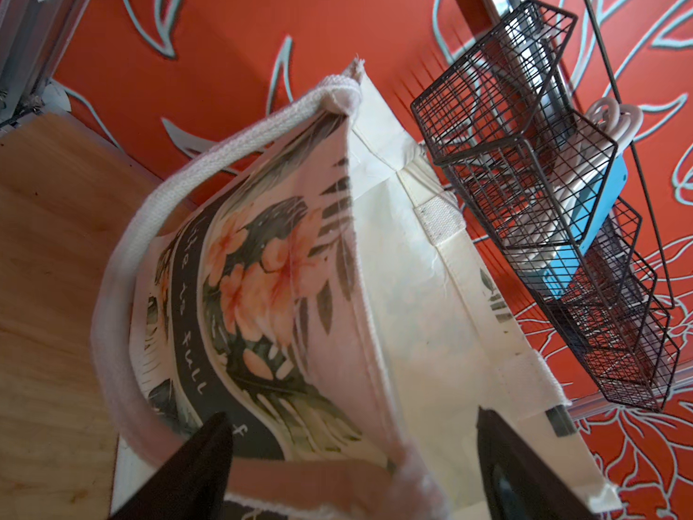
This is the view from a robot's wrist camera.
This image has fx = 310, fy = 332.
Measured from the camera, the point at <420, 333> is 285mm away.
Measured from the camera, the point at <128, 58> is 308mm away.
Measured from the camera, the point at <592, 245> is 442mm away.
